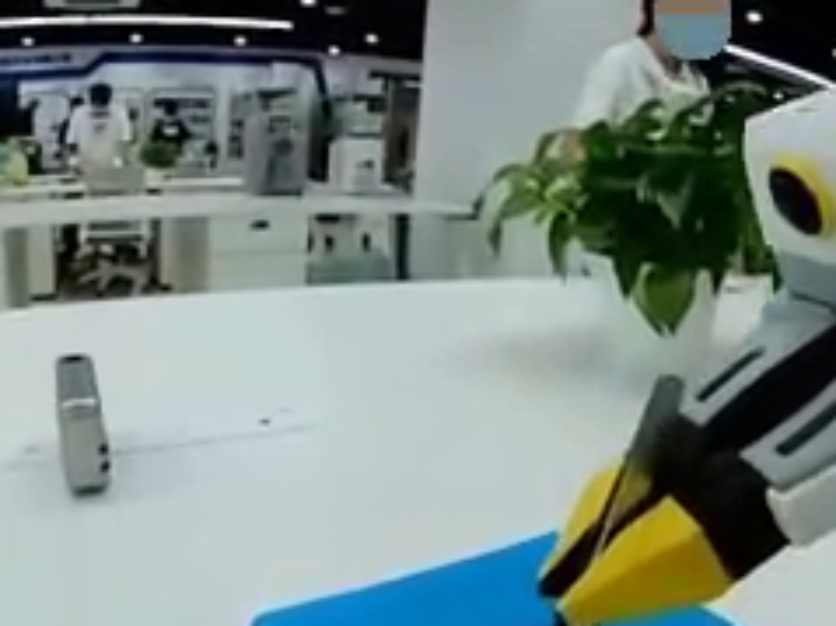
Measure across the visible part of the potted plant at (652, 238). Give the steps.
True size: about 22.7 cm
Endpoints: (618, 124), (680, 328)
Size in pixels = sqrt((680 - 618)^2 + (328 - 124)^2) = 213 px
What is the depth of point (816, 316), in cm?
21.8
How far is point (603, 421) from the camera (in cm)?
66.1
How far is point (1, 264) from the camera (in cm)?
209.0
